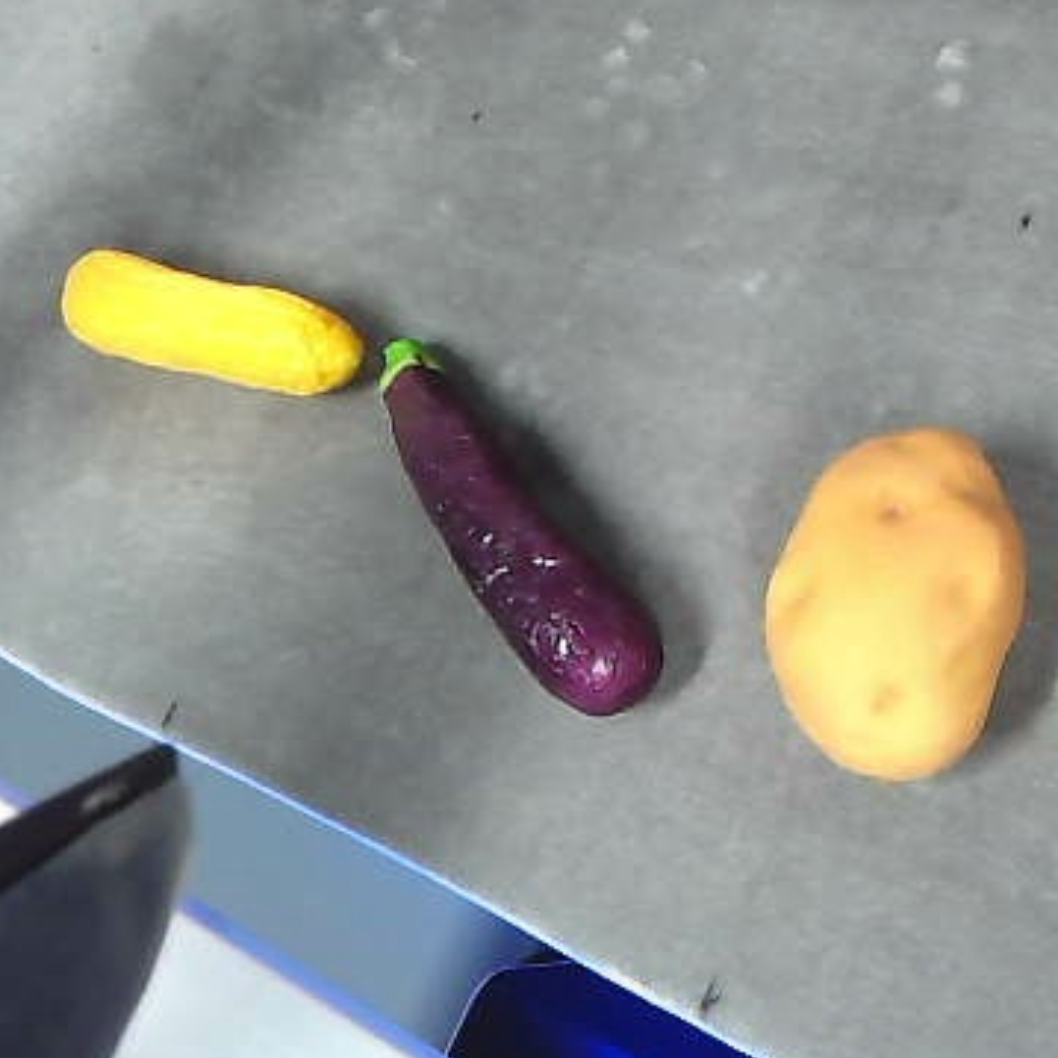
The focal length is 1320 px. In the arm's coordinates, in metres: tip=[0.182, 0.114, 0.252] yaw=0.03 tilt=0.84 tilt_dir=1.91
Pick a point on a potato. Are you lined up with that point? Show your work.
Potato: pixel (900, 584)
Spot straight below the gripper: (955, 988)
Error right in the image ≈ 0.003 m
Error up in the image ≈ 0.088 m
Image right, in the arm's axes = (cos(yaw), sin(yaw)) = (cos(0.03), sin(0.03)) = (1.000, 0.030)
Image up, in the arm's axes = (-sin(yaw), cos(yaw)) = (-0.030, 1.000)
Move = error right × image right + error up × image up = 0.003 × (1.000, 0.030) + 0.088 × (-0.030, 1.000) = (0.000, 0.088) m
New position = tip + move = (0.182, 0.114) + (0.000, 0.088) = (0.182, 0.202) m
Length of the move = √(0.000² + 0.088²) = 0.088 m
Lined up (within 0.02 m)? 0.088 ≥ 0.02, so no
